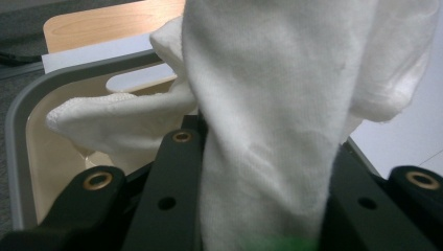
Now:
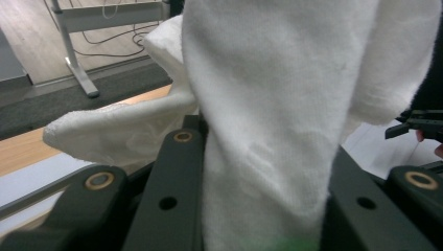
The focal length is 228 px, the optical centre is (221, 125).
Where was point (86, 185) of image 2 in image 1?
on the gripper
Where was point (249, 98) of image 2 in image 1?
moved
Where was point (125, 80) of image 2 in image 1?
out of view
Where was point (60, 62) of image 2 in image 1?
out of view
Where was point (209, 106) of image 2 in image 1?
moved
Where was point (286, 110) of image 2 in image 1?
moved
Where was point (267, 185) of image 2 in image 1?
moved
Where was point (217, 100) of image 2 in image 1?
moved
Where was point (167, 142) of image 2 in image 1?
on the gripper
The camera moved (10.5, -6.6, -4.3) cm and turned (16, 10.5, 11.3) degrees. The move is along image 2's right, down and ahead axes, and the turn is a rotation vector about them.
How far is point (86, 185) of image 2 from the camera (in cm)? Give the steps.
Match in image 1: it moves with the camera, so can't triangulate
Depth by eye ~ 6.0 cm
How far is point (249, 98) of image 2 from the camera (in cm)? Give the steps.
Match in image 1: it moved, so can't triangulate
Depth by eye ~ 6.5 cm
